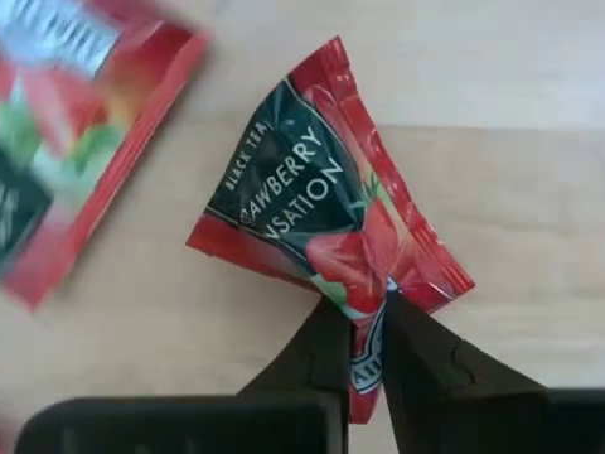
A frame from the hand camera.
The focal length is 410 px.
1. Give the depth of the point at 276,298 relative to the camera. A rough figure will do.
That's 4 inches.
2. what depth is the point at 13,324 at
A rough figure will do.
Around 4 inches.
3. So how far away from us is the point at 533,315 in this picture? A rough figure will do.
4 inches.
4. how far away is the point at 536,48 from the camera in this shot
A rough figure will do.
Approximately 3 inches.
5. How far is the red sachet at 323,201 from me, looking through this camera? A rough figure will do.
It's about 3 inches away.
